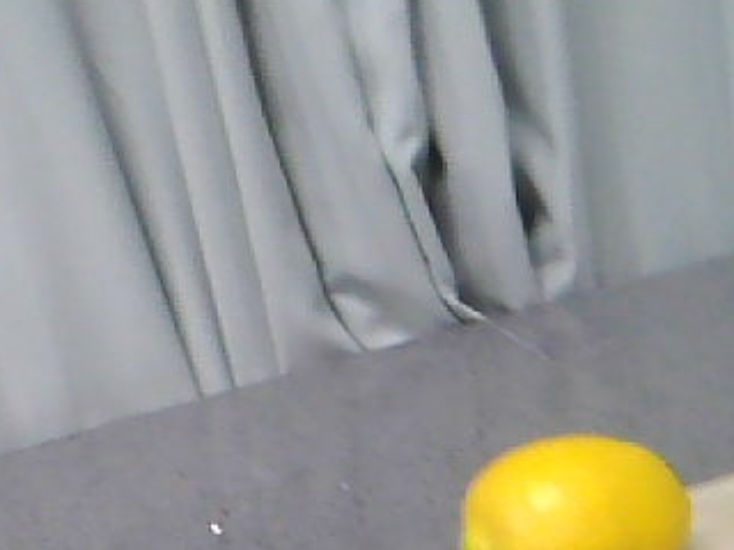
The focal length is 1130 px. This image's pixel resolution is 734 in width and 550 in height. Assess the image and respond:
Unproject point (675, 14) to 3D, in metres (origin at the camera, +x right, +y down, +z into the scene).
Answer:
(0.209, -0.178, 0.825)

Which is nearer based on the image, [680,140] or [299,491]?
[299,491]

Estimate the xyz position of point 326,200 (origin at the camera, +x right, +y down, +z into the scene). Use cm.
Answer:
(-2.7, -5.0, 75.9)

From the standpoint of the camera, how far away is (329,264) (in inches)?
30.75

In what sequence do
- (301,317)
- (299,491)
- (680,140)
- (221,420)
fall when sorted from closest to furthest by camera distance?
(299,491) < (221,420) < (301,317) < (680,140)

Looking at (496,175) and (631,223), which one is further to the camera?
(631,223)

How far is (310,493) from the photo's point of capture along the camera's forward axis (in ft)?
1.966

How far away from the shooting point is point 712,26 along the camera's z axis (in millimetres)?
820

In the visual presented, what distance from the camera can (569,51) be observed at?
78.6cm

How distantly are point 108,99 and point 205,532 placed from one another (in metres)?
0.306

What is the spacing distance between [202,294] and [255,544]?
24.6 centimetres

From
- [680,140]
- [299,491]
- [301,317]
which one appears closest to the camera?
[299,491]

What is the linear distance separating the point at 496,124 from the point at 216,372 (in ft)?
0.821

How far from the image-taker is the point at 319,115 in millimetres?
733

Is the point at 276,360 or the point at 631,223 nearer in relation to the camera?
the point at 276,360

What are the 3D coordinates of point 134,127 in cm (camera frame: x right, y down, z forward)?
(-15.2, -9.7, 73.4)

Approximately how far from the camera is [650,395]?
0.643 m

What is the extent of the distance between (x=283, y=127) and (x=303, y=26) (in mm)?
70

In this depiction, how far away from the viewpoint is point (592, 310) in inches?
31.06

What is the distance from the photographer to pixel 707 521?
474 millimetres

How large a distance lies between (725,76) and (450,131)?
20.5cm

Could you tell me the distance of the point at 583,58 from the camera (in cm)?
81.4

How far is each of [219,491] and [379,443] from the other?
9.6cm
